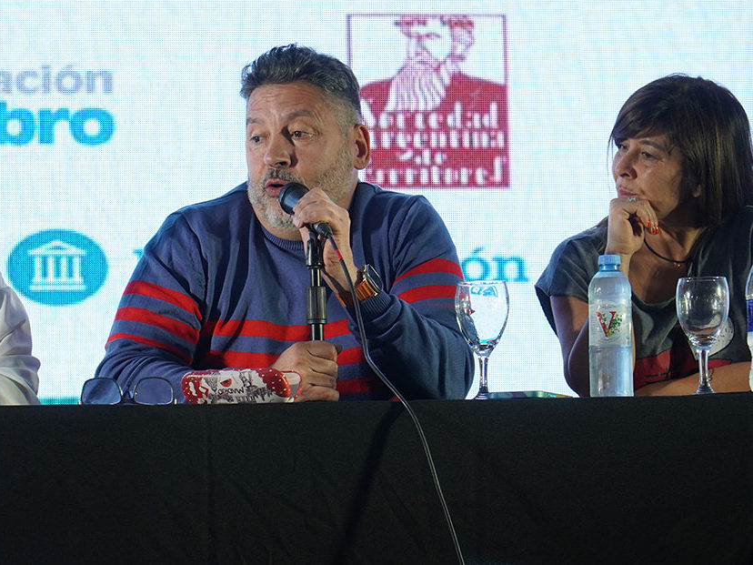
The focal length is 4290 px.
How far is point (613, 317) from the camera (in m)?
6.191
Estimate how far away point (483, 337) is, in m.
6.187
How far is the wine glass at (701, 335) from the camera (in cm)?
615.6
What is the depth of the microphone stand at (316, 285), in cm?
618.4
